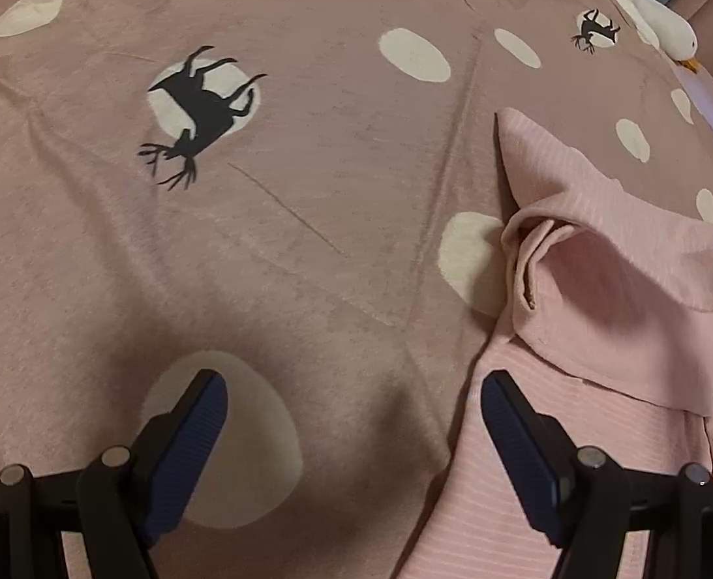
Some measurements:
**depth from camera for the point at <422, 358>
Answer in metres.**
~0.194 m

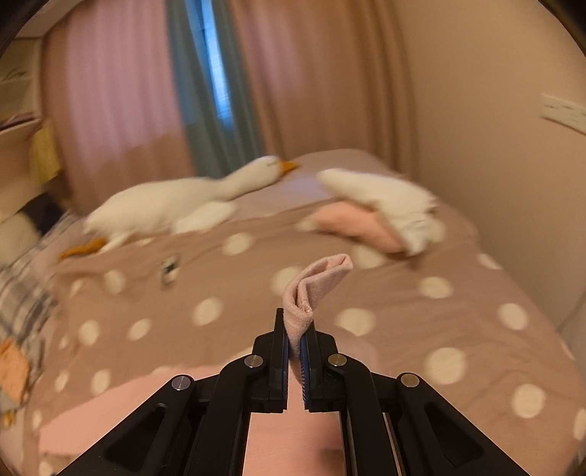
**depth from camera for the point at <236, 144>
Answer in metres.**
~1.164 m

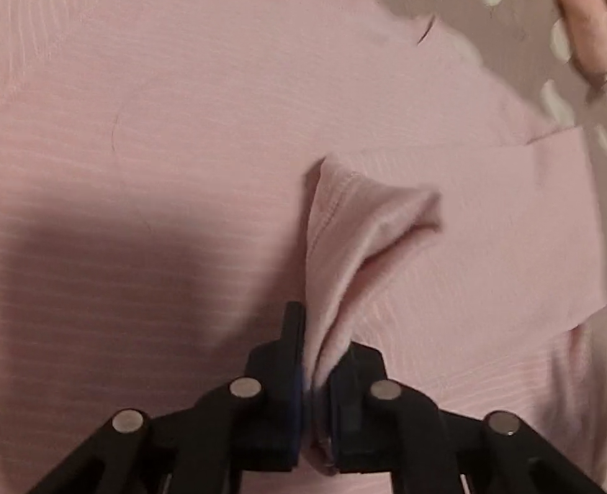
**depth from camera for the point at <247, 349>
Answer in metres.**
~0.126 m

